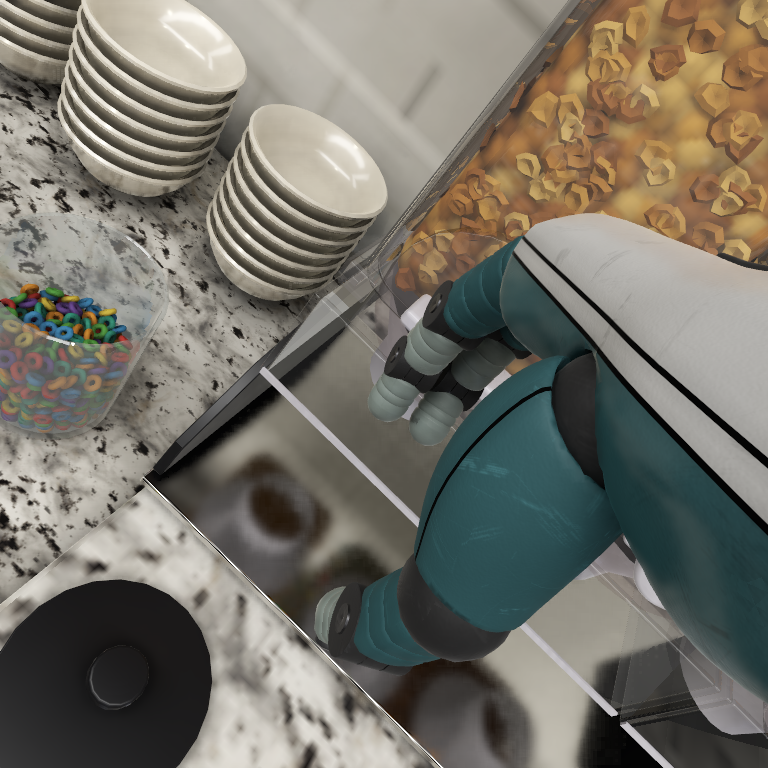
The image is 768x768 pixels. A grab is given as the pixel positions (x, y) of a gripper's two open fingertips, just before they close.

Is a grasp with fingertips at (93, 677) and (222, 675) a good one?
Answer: No

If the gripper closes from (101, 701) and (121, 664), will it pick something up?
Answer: No

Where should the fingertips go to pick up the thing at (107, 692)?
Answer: [[81, 646], [140, 720]]

